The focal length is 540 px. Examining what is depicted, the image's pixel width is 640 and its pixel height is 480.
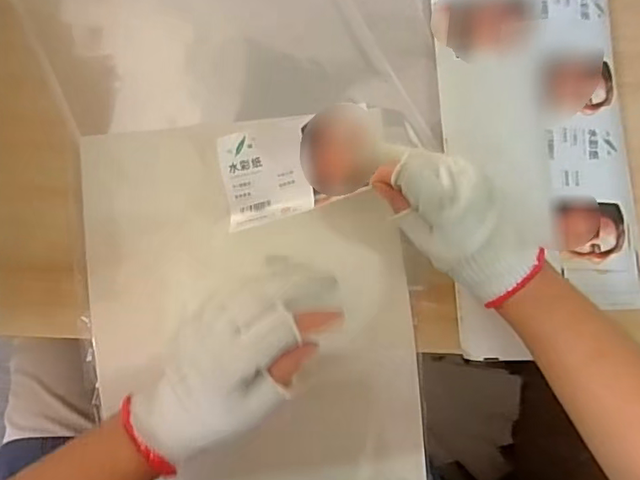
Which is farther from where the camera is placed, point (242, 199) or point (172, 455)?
point (242, 199)

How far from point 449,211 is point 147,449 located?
256mm

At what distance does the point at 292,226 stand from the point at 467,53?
0.725ft

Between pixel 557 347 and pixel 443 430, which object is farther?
pixel 443 430

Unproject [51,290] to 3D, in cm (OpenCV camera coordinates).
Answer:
(-21.8, 4.1, 41.9)

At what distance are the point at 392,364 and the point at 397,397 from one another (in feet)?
0.093

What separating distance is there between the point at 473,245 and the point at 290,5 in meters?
0.290

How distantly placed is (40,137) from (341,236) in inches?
10.11

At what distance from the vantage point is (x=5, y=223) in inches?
15.50

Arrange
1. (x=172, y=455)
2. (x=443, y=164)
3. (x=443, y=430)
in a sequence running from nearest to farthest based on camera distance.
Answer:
(x=172, y=455)
(x=443, y=164)
(x=443, y=430)

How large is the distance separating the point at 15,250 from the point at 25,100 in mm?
121

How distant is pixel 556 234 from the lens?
0.473 metres

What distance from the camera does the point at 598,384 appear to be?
368 millimetres

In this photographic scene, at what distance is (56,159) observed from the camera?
423mm

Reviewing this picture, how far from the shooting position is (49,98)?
42.8cm

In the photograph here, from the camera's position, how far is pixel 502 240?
0.405m

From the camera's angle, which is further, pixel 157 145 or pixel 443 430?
pixel 443 430

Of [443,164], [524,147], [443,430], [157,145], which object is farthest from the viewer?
[443,430]

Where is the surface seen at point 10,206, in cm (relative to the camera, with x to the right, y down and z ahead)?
(-23.9, -2.6, 39.6)

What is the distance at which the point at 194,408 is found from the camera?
13.04 inches

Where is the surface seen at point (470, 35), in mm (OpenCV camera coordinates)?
(133, -182, 488)

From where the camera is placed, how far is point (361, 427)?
1.519 feet

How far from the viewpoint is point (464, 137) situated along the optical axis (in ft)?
1.585
